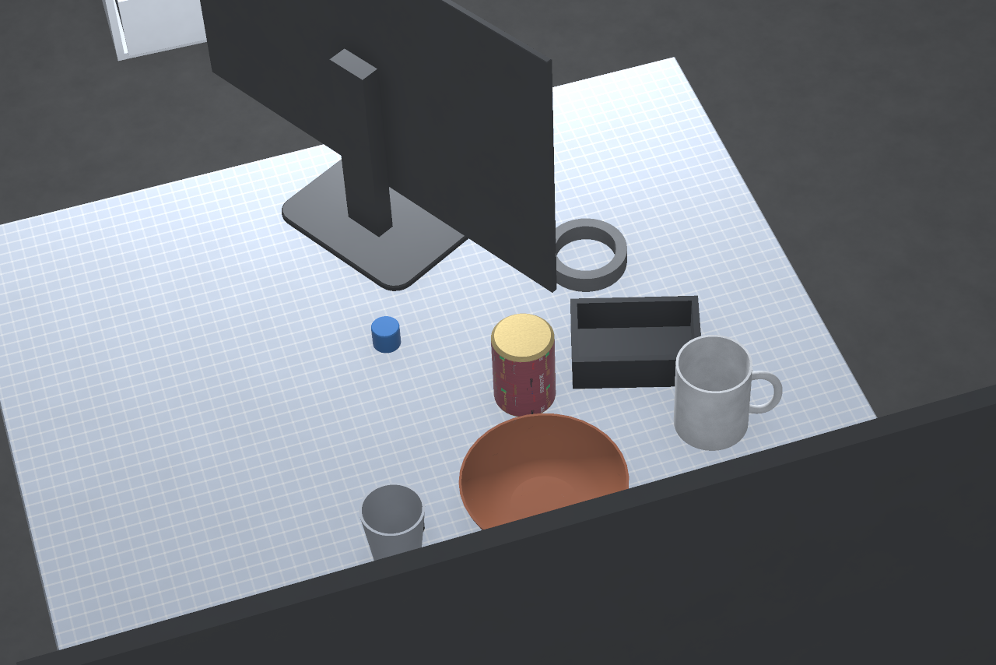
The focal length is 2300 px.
**Question:** Along the viewing direction, how far away is the bowl, in m? Answer in a sentence.
**Answer:** Along the camera's viewing axis, the bowl is 2.68 m out.

**Question:** The mug at column 717, row 392 less wide than 0.3 m? Reply YES or NO.
**Answer:** YES

**Question:** Quick one: depth of the tray, in m? Answer in a sentence.
**Answer:** The z-distance from the camera to the tray is 2.80 m.

